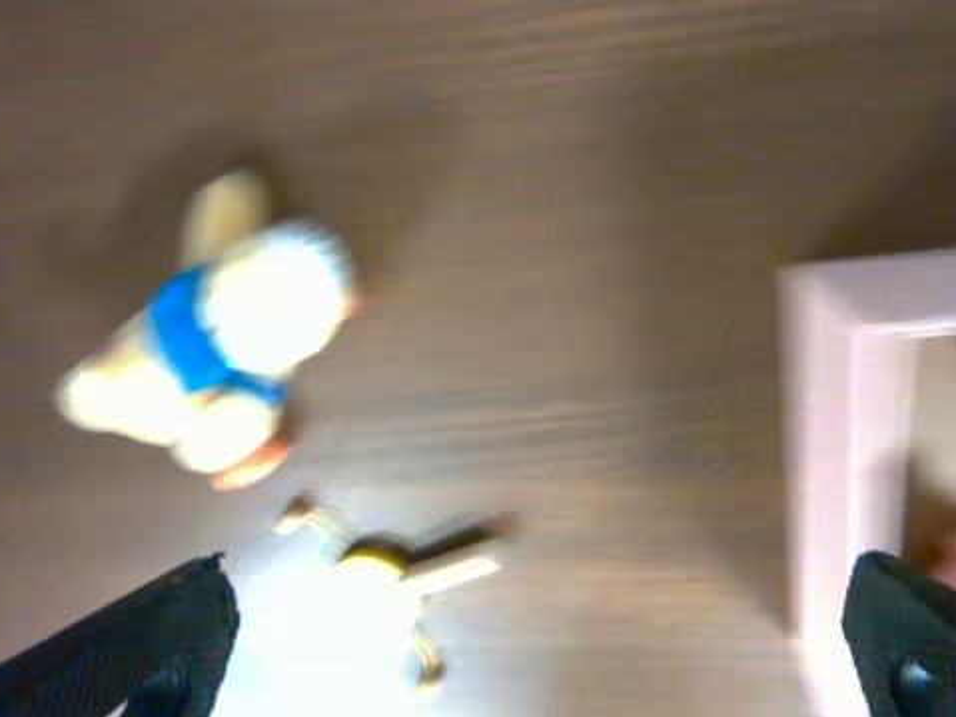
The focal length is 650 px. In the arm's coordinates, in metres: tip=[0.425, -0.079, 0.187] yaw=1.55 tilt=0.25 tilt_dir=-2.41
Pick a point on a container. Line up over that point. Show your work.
Container: pixel (827, 460)
Spot straight below the gripper: (621, 317)
Error right in the image ≈ 0.092 m
Error up in the image ≈ -0.059 m
Image right, in the arm's axes = (cos(yaw), sin(yaw)) = (cos(1.55), sin(1.55)) = (0.021, 1.000)
Image up, in the arm's axes = (-sin(yaw), cos(yaw)) = (-1.000, 0.021)
Move = error right × image right + error up × image up = 0.092 × (0.021, 1.000) + (-0.059) × (-1.000, 0.021) = (0.061, 0.091) m
Goal = tip + move = (0.425, -0.079) + (0.061, 0.091) = (0.486, 0.012) m
Length of the move = √(0.061² + 0.091²) = 0.110 m
Lined up before the move (within 0.02 m)? 0.110 ≥ 0.02, so no
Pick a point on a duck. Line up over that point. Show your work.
Duck: pixel (206, 360)
Spot straight below the gripper: (621, 317)
Error right in the image ≈ -0.148 m
Error up in the image ≈ -0.009 m
Image right, in the arm's axes = (cos(yaw), sin(yaw)) = (cos(1.55), sin(1.55)) = (0.021, 1.000)
Image up, in the arm's axes = (-sin(yaw), cos(yaw)) = (-1.000, 0.021)
Move = error right × image right + error up × image up = -0.148 × (0.021, 1.000) + (-0.009) × (-1.000, 0.021) = (0.006, -0.148) m
Goal = tip + move = (0.425, -0.079) + (0.006, -0.148) = (0.431, -0.227) m
Length of the move = √(0.006² + (-0.148)²) = 0.148 m
Lined up before the move (within 0.02 m)? 0.148 ≥ 0.02, so no
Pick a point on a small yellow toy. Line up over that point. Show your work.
Small yellow toy: pixel (386, 572)
Spot straight below the gripper: (621, 317)
Error right in the image ≈ -0.111 m
Error up in the image ≈ -0.134 m
Image right, in the arm's axes = (cos(yaw), sin(yaw)) = (cos(1.55), sin(1.55)) = (0.021, 1.000)
Image up, in the arm's axes = (-sin(yaw), cos(yaw)) = (-1.000, 0.021)
Move = error right × image right + error up × image up = -0.111 × (0.021, 1.000) + (-0.134) × (-1.000, 0.021) = (0.132, -0.114) m
Goal = tip + move = (0.425, -0.079) + (0.132, -0.114) = (0.557, -0.193) m
Length of the move = √(0.132² + (-0.114)²) = 0.174 m
Lined up before the move (within 0.02 m)? 0.174 ≥ 0.02, so no
